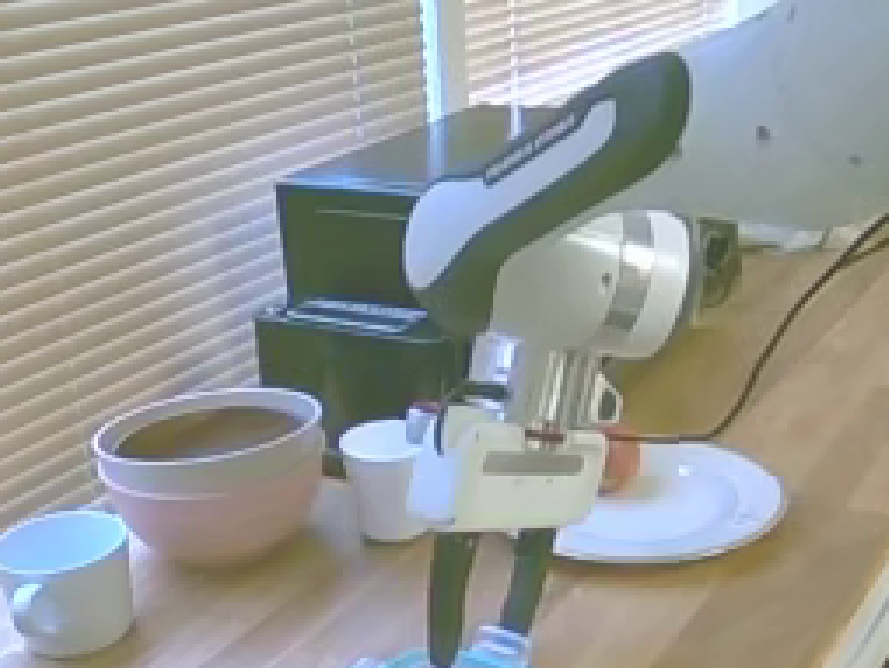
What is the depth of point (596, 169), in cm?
66.9
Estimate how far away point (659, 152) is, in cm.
64.3
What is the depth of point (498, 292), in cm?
78.1
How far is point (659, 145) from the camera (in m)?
0.64
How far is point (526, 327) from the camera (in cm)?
81.0
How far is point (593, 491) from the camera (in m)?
1.02
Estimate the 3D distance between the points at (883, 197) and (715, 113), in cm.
8.4
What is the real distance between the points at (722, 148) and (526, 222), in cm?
12.3
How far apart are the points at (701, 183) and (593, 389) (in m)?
0.30
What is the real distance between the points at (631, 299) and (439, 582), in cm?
23.5
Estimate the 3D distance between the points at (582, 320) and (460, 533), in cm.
17.1
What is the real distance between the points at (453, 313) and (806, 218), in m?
0.22
